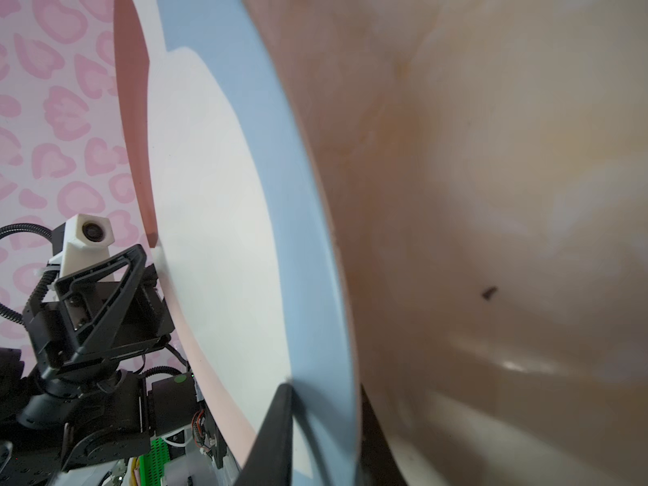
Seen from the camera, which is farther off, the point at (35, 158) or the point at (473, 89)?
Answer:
The point at (35, 158).
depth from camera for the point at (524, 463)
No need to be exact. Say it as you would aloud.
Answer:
Sixty-five millimetres.
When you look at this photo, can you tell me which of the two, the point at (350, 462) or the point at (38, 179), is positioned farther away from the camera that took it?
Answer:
The point at (38, 179).
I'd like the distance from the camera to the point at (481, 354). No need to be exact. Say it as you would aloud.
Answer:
Seventy-one millimetres.
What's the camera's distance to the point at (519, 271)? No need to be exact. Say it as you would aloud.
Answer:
Sixty-two millimetres.
